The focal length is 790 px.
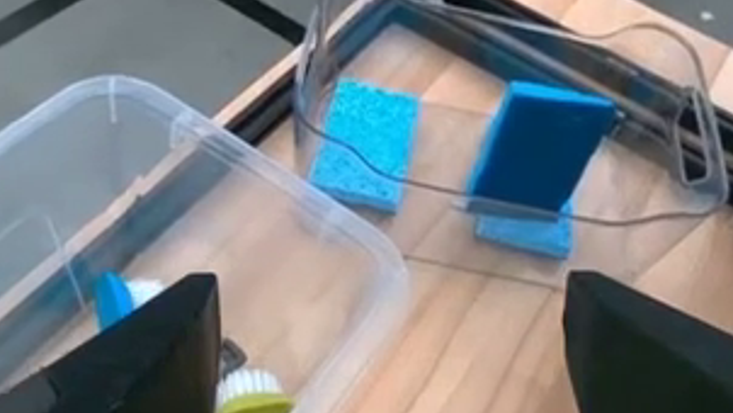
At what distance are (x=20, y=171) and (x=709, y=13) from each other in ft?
7.389

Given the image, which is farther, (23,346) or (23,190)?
(23,346)

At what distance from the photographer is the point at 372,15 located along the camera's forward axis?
64.0 centimetres

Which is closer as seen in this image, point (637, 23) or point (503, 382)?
point (503, 382)

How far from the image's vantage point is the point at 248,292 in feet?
1.575

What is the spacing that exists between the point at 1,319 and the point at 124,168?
10.8 cm

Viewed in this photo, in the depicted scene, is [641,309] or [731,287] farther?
[731,287]

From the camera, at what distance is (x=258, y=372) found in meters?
0.414

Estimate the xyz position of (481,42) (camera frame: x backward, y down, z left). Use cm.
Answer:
(-64.4, -13.4, -9.3)

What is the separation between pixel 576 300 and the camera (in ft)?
0.348

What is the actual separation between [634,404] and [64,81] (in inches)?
67.99

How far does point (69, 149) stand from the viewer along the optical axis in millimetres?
369

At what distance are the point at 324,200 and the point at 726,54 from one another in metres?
0.506

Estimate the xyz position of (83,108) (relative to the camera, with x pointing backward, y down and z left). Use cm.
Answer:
(-36.2, -4.6, 13.3)

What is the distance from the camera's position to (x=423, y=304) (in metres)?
0.498

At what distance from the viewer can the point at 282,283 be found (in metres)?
0.488

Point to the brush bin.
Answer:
[275, 207]

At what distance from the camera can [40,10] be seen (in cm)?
177.1
